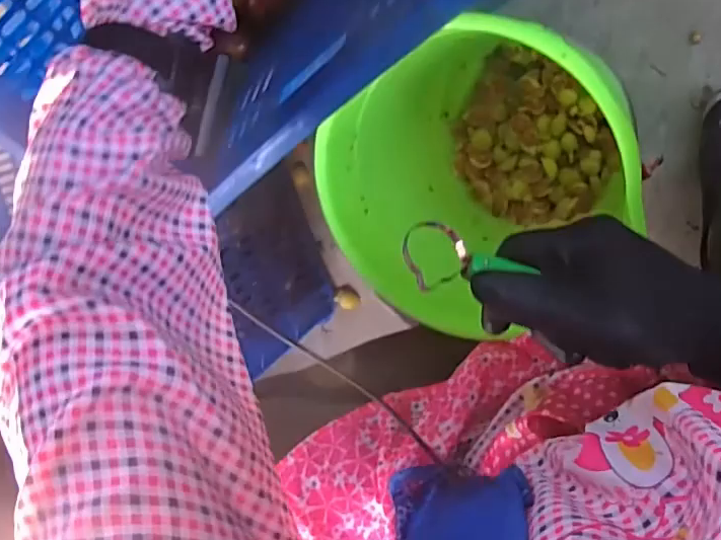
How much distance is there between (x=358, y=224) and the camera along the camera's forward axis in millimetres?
580

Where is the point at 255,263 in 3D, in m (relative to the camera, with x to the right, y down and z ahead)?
(-0.141, -0.007, 0.828)

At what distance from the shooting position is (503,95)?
66.7cm

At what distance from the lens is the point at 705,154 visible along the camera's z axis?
1.848 ft

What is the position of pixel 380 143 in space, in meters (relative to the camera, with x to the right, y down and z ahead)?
(0.018, -0.122, 0.597)

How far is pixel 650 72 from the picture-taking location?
591mm

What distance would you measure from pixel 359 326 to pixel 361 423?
0.392 meters

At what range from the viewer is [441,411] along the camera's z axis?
48.7cm

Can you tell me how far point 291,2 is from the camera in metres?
0.511

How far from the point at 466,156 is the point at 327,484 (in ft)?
1.330

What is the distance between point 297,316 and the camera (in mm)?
862

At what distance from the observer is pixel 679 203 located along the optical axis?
629 millimetres

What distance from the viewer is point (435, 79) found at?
2.161 feet

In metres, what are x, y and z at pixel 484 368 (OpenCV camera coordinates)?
(0.100, 0.082, 0.499)
